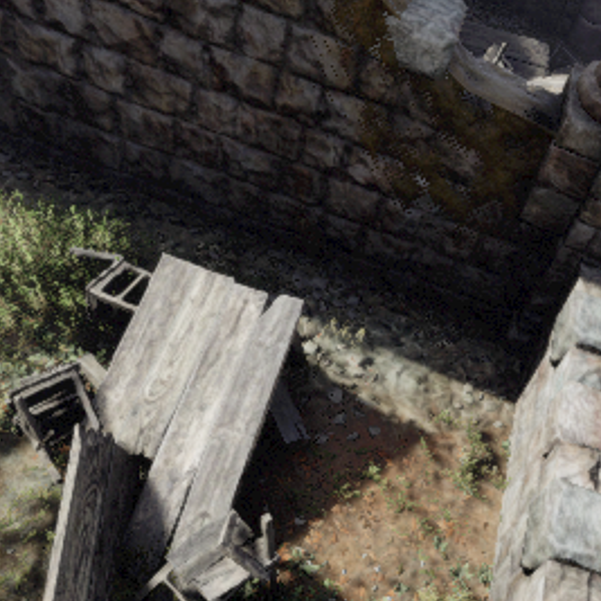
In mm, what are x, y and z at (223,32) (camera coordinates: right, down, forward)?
(-599, -2355, 7622)

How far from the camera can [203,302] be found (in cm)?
704

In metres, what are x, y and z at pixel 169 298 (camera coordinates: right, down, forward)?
(-1.14, 0.06, 7.17)

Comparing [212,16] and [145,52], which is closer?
[212,16]

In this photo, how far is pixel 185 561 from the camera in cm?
551

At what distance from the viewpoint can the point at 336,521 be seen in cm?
647

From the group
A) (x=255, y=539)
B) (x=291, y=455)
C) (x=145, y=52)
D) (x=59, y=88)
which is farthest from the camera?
(x=59, y=88)

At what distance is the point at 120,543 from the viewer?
5.97m

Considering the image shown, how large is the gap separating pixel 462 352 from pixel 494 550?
2.60 meters

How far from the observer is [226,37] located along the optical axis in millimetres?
7645

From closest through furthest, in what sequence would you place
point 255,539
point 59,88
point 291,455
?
point 255,539, point 291,455, point 59,88

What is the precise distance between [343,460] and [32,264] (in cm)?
346

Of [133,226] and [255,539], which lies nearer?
[255,539]

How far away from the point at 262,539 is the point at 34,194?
5.05 meters

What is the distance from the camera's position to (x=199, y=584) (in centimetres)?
540

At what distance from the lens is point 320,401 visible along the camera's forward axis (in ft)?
24.7

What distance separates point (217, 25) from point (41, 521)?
4715 millimetres

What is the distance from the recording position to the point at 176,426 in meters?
6.46

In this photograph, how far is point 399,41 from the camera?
6956 mm

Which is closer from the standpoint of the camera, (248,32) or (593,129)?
(593,129)

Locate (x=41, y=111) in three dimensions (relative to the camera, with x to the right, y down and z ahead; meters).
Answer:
(-2.64, -1.86, 9.03)

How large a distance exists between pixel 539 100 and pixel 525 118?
371 millimetres

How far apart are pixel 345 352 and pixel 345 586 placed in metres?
2.81
